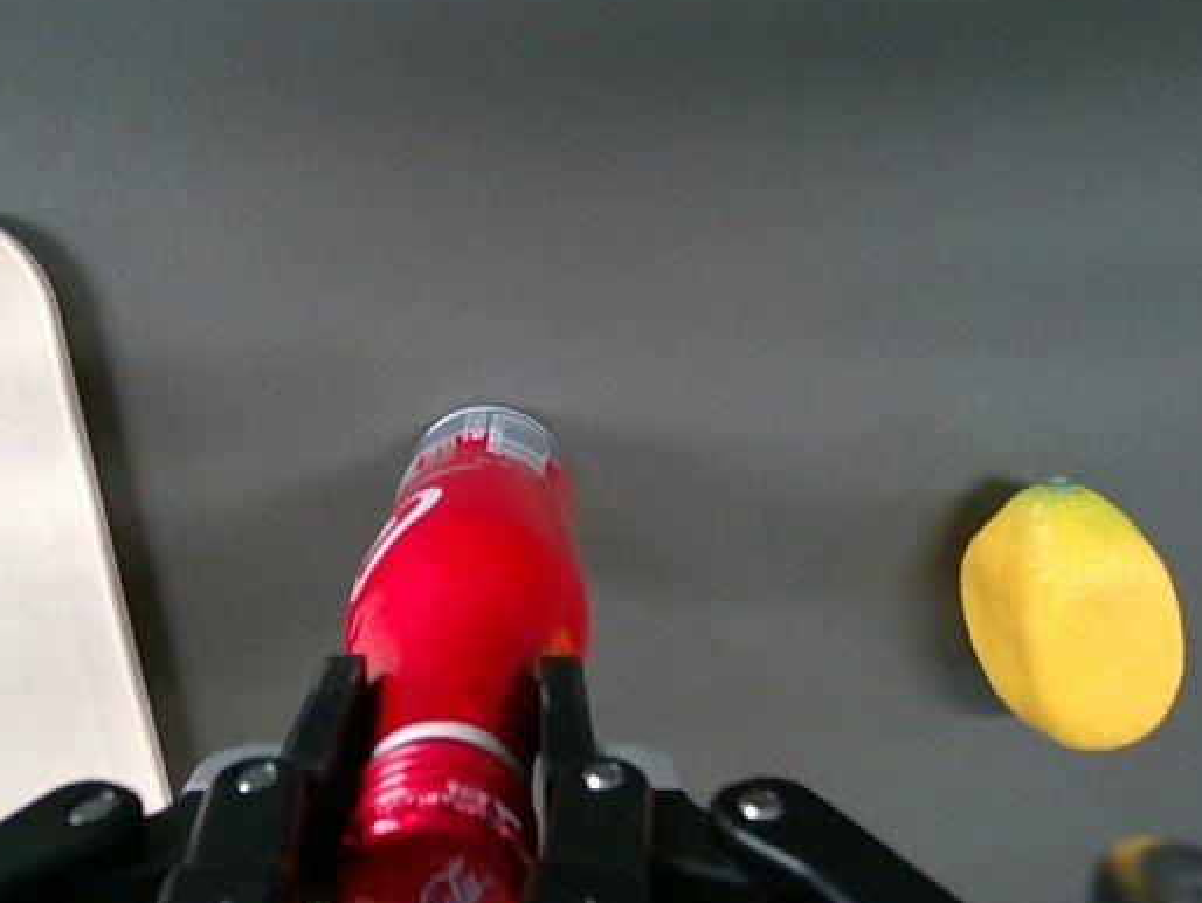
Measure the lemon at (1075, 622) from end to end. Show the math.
True span ≈ 7.5 cm
Edges: (1013, 497), (1135, 740)
Apparent span = √((1135 − 1013)² + (740 − 497)²) = 272 px
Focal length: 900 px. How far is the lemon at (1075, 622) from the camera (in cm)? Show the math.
Depth = focal length × true span ÷ apparent span = 900 × 7.5 ÷ 272 = 24.8 cm
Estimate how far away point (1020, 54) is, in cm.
27.1
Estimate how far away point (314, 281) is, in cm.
28.4
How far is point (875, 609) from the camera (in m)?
0.299
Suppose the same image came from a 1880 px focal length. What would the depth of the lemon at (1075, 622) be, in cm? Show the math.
Depth = focal length × true span ÷ apparent span = 1880 × 7.5 ÷ 272 = 51.8 cm
